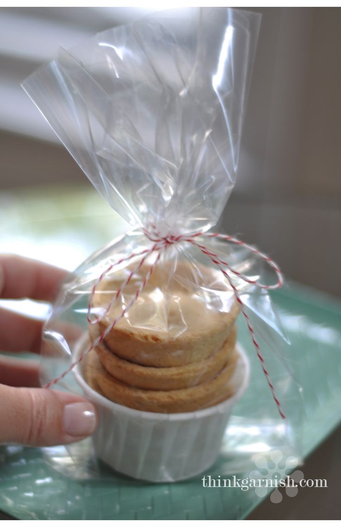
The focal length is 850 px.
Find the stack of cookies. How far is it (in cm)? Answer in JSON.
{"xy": [162, 346], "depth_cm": 29.7}
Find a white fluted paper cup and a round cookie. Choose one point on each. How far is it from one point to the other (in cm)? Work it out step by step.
White fluted paper cup: at (161, 432), depth: about 30.3 cm
Round cookie: at (161, 396), depth: about 30.0 cm
Gap across the image: about 1.3 cm
Depth gap = 30.3 - 30.0 = 0.3 cm
Straight-line distance = sqrt(gap across the image^2 + depth gap^2) = sqrt(1.3^2 + 0.3^2) = 1.3 cm
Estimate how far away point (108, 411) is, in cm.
30.6
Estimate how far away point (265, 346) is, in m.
0.330
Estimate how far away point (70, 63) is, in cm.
30.4
